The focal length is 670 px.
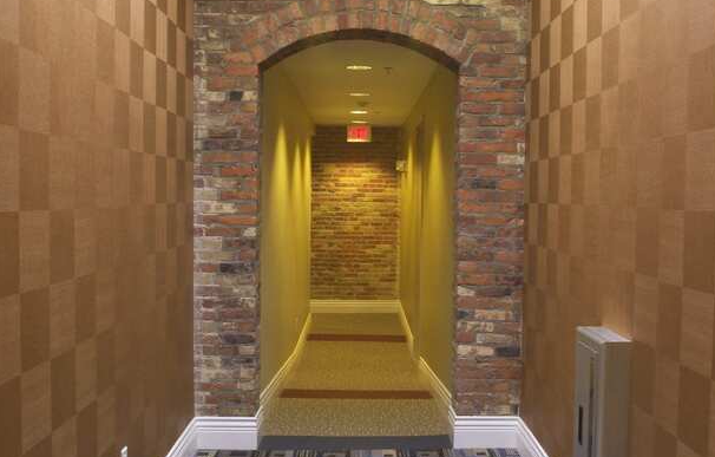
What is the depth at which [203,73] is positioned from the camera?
13.0 ft

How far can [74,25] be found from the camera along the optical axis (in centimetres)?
230

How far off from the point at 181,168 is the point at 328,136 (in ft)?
22.0

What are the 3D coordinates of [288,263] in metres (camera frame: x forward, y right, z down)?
(6.43, -0.67, 0.34)

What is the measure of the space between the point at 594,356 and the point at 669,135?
87 cm

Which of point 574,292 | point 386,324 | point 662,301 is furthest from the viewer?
point 386,324

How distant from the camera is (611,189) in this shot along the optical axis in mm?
2643

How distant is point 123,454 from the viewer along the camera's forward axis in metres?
2.81

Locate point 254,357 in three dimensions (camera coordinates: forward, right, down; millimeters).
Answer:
(4071, -630, 785)

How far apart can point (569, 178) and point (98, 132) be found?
2084 mm

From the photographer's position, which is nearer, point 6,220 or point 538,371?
point 6,220

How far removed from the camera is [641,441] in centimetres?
235

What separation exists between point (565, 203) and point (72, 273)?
86.7 inches

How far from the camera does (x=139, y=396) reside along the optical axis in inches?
119

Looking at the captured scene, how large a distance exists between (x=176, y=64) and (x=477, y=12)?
1775 mm

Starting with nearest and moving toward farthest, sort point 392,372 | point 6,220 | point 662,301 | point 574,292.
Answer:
point 6,220
point 662,301
point 574,292
point 392,372

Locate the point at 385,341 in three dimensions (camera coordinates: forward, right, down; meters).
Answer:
(7.84, 0.33, 1.33)

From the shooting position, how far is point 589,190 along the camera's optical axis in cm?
289

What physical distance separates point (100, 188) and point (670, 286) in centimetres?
205

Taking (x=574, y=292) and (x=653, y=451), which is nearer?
(x=653, y=451)

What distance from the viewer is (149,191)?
123 inches

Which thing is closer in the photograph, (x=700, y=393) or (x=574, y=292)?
(x=700, y=393)

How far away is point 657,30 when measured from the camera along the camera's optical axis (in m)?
2.24
